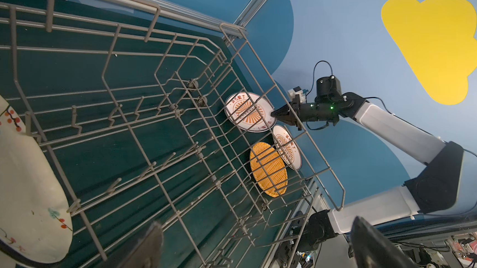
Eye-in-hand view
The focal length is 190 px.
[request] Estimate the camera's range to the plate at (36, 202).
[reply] The plate at (36, 202) sits about 8.3 in away.
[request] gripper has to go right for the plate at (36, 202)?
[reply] nope
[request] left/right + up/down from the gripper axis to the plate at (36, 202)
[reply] Shift 9.8 in to the left and 3.3 in down.
